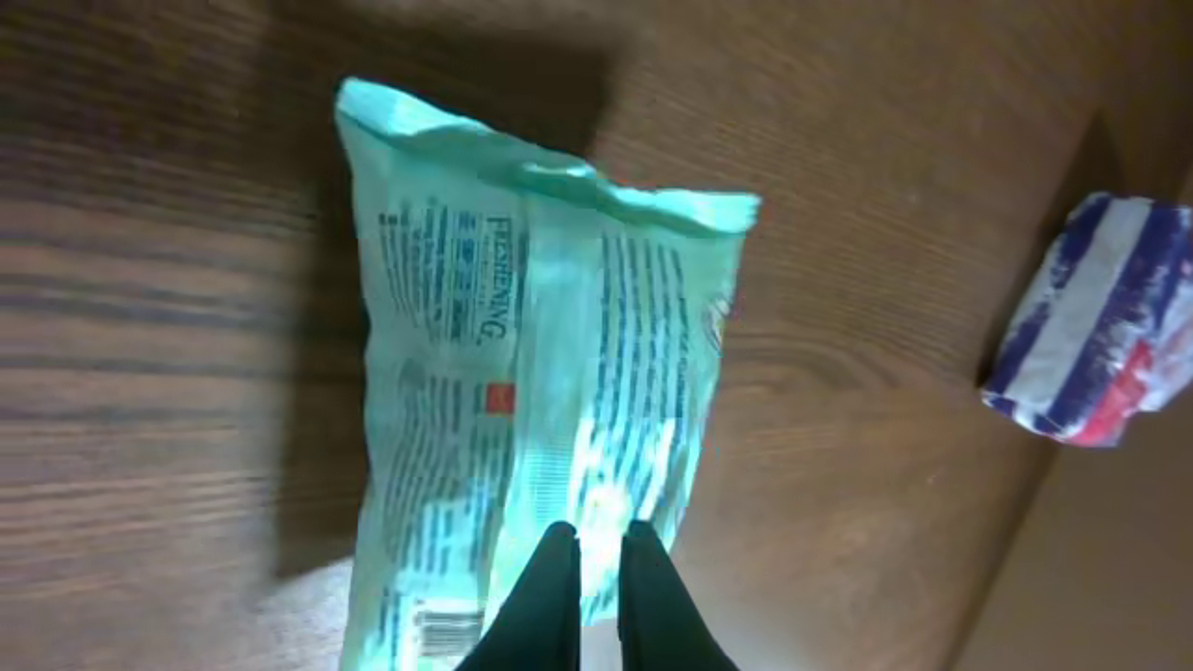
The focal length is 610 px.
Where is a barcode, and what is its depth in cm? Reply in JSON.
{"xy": [442, 632], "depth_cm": 11.4}
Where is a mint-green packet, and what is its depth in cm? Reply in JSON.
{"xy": [541, 336], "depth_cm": 11.0}
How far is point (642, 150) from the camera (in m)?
0.157
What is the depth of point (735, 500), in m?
0.239
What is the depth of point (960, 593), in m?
0.504
